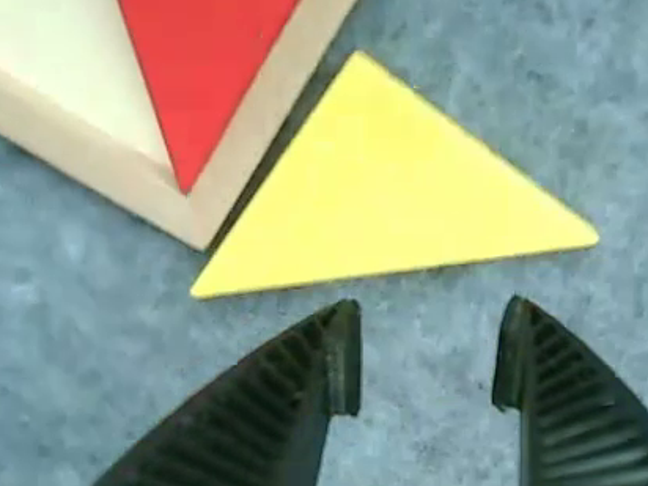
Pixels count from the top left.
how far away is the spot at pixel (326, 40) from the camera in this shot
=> 14.5 centimeters.
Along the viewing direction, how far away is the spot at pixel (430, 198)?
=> 15.8 centimeters.
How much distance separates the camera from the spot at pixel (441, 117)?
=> 15.1 centimeters.
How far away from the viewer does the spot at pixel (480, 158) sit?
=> 15.3 centimeters.
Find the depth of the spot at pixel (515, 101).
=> 15.4 centimeters.
